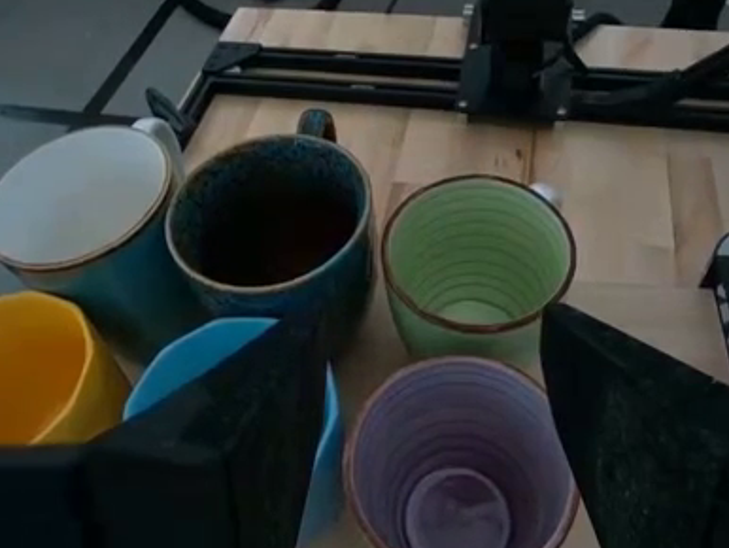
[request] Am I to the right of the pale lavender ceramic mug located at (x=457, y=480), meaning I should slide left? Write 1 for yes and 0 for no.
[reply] 0
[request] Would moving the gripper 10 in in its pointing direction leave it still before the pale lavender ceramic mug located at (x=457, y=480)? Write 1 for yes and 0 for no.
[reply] 0
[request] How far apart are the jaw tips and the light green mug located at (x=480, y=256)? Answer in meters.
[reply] Roughly 0.220 m
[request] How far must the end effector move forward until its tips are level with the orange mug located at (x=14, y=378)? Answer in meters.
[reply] Roughly 0.162 m
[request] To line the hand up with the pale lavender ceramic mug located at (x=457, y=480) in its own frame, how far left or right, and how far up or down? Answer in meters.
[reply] Right: 0.021 m; down: 0.153 m
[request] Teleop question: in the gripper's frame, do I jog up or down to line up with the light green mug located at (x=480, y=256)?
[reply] Down
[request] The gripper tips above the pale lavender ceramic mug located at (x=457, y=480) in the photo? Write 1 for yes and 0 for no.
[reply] 1
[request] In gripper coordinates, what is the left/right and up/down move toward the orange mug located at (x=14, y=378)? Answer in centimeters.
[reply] Left: 19.8 cm; down: 11.8 cm
